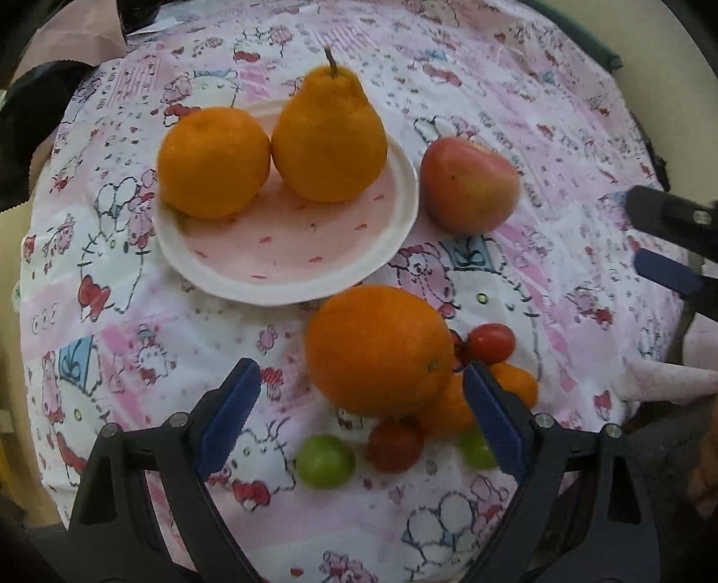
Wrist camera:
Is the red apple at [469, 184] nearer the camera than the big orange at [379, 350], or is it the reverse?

big orange

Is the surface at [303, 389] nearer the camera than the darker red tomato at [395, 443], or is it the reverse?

darker red tomato at [395, 443]

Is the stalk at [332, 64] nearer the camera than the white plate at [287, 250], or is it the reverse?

stalk

